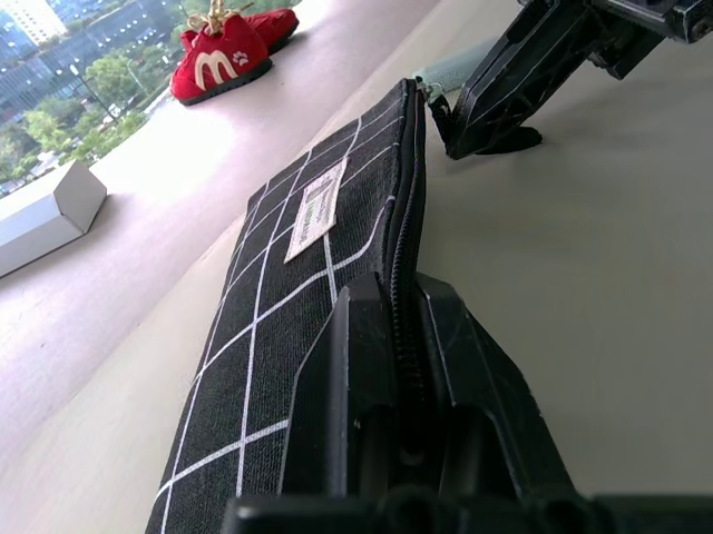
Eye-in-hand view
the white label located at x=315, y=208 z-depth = 16 cm
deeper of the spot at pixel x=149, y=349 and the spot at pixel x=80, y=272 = the spot at pixel x=80, y=272
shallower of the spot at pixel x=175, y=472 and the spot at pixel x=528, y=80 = the spot at pixel x=175, y=472
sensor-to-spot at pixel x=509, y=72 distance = 17 cm
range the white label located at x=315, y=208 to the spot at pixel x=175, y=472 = 10 cm
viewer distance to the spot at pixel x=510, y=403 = 6 cm
